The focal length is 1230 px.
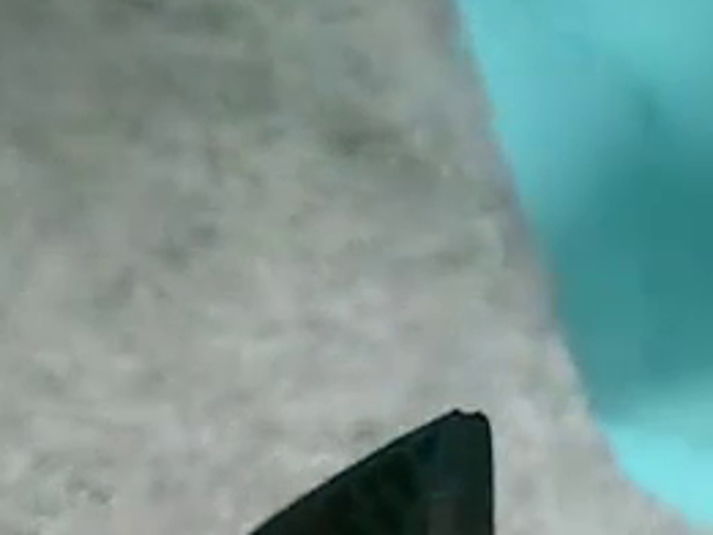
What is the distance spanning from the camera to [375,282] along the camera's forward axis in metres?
0.13

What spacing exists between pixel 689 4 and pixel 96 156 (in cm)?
6.1

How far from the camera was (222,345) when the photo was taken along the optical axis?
0.481ft

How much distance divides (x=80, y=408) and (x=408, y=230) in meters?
0.06

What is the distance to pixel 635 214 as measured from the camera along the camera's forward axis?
11.7cm

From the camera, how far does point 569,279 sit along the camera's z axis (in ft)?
0.41

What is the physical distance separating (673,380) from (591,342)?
10mm

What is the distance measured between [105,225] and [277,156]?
2.3 cm

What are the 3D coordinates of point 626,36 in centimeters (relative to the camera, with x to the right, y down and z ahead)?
(2.3, -2.0, 10.3)

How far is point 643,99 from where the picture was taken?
0.11m

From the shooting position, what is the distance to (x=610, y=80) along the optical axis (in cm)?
10.6

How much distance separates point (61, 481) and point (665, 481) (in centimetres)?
8.2

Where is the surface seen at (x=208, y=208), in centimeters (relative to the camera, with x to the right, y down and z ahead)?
(-1.5, -0.6, 13.0)

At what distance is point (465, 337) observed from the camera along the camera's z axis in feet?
0.45

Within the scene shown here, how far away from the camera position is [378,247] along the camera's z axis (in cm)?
12.9

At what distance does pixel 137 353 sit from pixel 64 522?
0.05 m

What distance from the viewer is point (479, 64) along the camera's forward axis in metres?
0.11

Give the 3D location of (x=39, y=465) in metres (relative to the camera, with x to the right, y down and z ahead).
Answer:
(-0.041, 0.026, 0.175)
